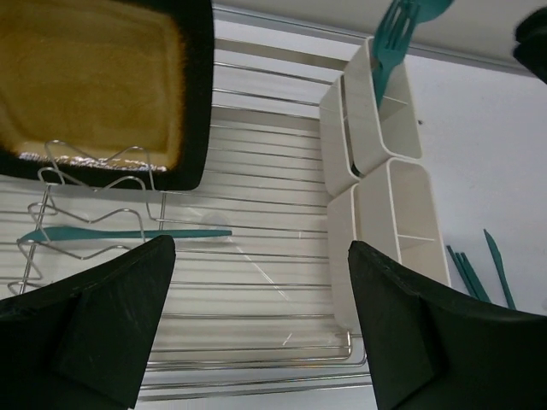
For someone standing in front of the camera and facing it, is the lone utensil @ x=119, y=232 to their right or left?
right

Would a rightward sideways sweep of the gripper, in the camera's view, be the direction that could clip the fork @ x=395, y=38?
yes

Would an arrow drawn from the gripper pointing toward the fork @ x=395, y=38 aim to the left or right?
right

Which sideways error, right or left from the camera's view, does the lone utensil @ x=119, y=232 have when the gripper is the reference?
left

